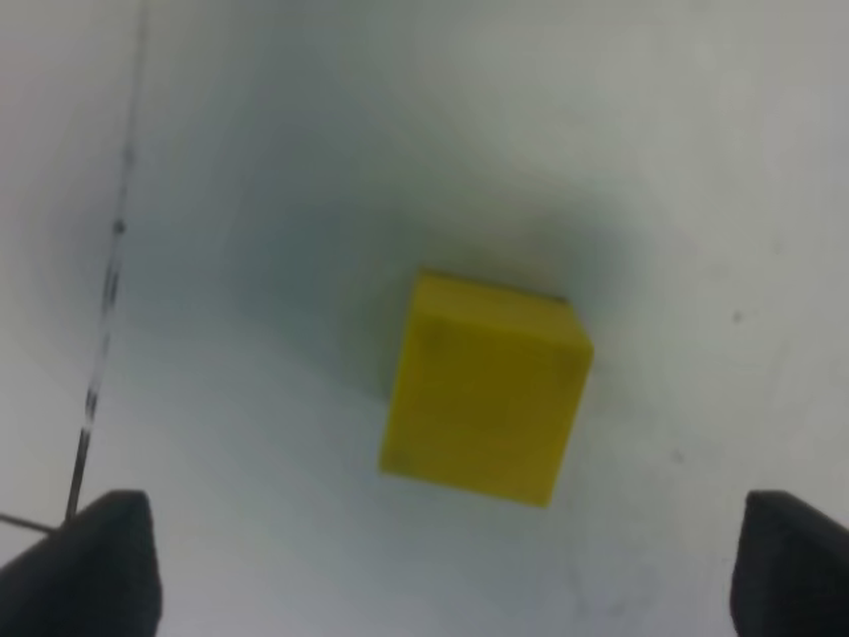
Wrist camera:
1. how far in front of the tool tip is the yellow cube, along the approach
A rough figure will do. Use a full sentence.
Measured along the approach axis, the fingertips are short of the yellow cube by 3 cm.
